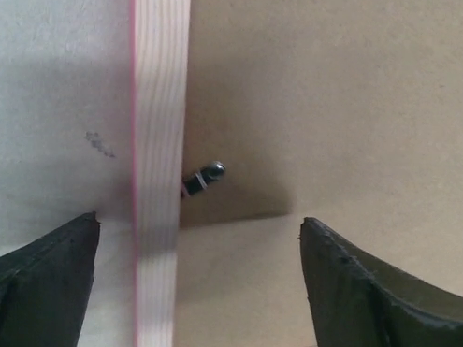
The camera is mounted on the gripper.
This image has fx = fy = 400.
Input: how far to the small metal turn clip at x=210, y=173 from the fingertips
[centimetres]
Output: 2.0 cm.
